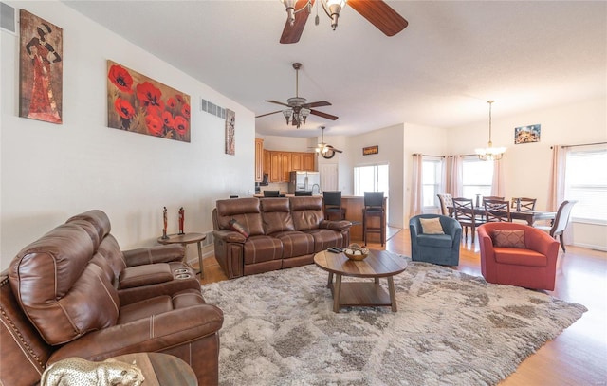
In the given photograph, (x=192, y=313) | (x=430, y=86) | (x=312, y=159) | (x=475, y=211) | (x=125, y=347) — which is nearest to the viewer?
(x=125, y=347)

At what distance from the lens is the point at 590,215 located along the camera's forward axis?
504 centimetres

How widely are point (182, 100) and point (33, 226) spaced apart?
7.67ft

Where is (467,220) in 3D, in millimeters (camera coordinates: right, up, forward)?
(3495, -588, 5504)

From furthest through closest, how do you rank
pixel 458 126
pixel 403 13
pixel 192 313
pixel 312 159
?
pixel 312 159 → pixel 458 126 → pixel 403 13 → pixel 192 313

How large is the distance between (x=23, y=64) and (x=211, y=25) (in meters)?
1.57

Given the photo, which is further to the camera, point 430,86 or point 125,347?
point 430,86

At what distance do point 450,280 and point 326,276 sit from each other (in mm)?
1565

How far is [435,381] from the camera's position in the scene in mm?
1641

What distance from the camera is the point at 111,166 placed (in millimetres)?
2787

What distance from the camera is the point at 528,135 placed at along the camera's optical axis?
5805 millimetres

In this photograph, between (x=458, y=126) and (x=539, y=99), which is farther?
(x=458, y=126)

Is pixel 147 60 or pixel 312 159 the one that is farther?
pixel 312 159

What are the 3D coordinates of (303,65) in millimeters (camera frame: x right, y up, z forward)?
(-6, 1734, 3516)

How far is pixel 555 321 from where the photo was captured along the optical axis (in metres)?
2.34

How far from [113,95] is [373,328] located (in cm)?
352

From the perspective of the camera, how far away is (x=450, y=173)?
7.25 meters

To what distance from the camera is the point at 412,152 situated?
7.01 m

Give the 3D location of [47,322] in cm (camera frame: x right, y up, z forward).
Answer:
(-100, -51, 101)

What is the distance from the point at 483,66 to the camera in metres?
3.52

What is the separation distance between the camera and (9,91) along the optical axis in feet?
6.45

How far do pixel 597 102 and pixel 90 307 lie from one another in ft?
25.6

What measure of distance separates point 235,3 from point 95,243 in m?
2.26
